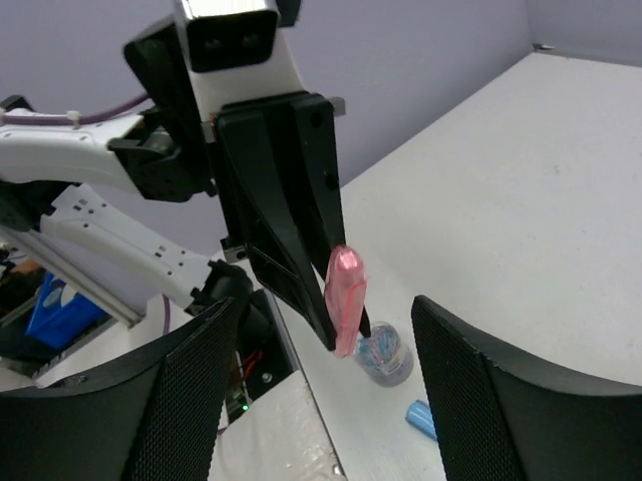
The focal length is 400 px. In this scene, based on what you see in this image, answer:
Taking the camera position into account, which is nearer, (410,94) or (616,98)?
(616,98)

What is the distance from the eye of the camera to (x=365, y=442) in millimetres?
431

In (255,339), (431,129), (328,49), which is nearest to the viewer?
(255,339)

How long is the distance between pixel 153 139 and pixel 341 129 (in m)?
0.538

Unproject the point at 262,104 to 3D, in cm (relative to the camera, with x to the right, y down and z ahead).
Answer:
(-3.4, -7.2, 20.0)

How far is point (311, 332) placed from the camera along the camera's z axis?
57.8 centimetres

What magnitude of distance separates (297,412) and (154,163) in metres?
0.343

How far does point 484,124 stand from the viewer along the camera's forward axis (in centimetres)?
71.8

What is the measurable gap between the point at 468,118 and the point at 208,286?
1.878 feet

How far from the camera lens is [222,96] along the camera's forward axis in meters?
0.200

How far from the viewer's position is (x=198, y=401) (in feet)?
0.325

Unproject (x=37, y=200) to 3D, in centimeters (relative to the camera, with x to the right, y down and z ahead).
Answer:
(-32.2, -5.1, 43.1)

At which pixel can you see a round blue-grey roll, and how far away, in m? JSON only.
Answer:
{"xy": [422, 418], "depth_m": 0.406}

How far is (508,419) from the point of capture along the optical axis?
6.7cm

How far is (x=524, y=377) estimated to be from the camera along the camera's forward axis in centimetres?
7.2

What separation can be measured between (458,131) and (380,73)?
189 mm

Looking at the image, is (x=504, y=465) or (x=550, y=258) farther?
(x=550, y=258)

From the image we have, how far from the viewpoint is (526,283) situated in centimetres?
46.8
